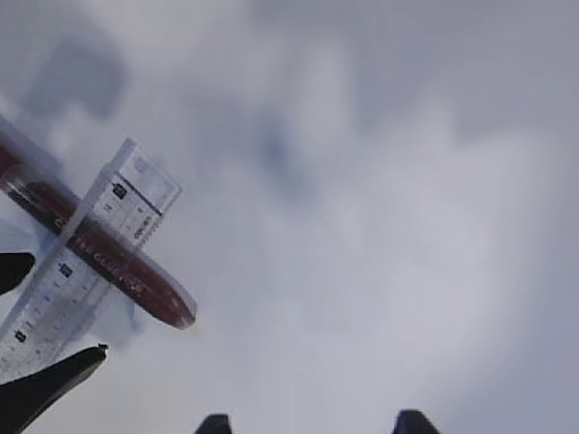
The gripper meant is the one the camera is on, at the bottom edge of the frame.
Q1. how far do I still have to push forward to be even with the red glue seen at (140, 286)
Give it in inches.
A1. approx. 6.0 in

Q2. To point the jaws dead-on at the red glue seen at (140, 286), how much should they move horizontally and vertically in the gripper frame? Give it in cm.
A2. left: 6.7 cm, down: 3.7 cm

